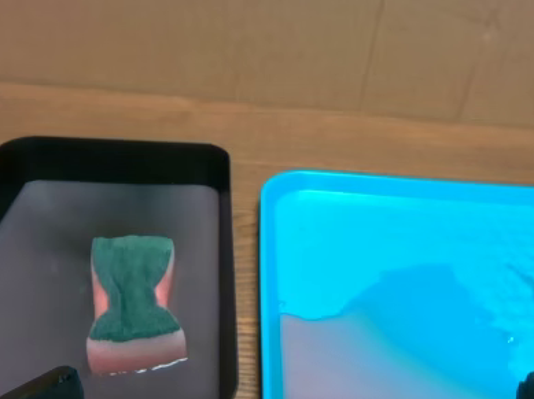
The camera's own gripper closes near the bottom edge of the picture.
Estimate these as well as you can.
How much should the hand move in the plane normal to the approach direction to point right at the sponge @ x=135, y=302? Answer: Move 0.099 m left and 0.081 m down.
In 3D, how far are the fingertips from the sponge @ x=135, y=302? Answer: 0.197 m from the fingertips.
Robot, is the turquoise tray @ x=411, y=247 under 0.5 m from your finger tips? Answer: Yes.
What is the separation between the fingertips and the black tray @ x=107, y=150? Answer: Distance is 0.349 m.
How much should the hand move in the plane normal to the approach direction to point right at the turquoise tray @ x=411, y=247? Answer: It's 0.095 m right and 0.108 m down.
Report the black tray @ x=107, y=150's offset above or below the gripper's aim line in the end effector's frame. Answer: Move the gripper 0.031 m down.
